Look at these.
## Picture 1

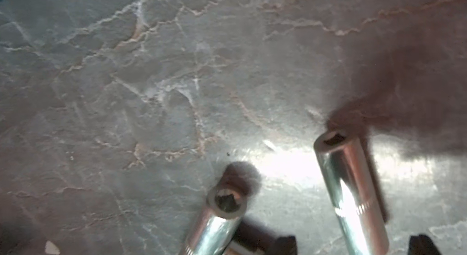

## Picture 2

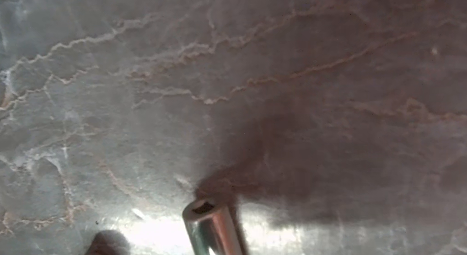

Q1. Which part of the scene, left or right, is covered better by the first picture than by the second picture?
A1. Left

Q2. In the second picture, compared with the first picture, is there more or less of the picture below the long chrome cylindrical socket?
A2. Less

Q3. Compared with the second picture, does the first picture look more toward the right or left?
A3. Left

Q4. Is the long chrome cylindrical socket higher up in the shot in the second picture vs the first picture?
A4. No

